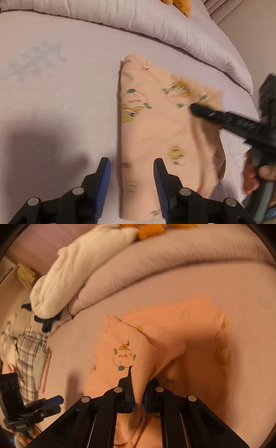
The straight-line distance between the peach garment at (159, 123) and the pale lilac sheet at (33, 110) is 16.0 cm.
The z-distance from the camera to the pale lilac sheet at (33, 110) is 14.5 cm.
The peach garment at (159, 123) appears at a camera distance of 20.9 cm.
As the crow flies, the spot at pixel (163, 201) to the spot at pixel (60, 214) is 5.7 cm.
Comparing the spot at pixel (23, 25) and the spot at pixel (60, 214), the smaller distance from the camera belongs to the spot at pixel (60, 214).
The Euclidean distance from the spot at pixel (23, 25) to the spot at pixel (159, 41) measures 31.2 cm.
